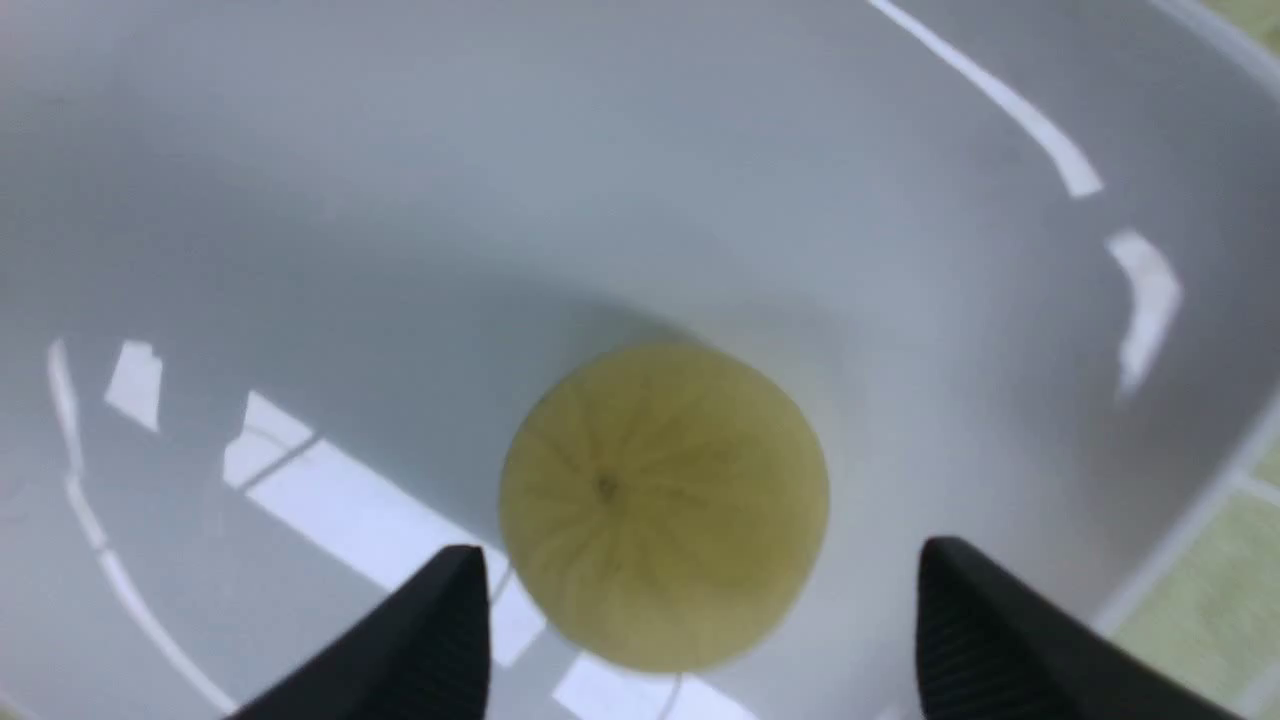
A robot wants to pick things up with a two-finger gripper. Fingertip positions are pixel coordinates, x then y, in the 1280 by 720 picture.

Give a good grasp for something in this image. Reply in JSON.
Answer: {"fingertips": [[523, 338], [840, 634]]}

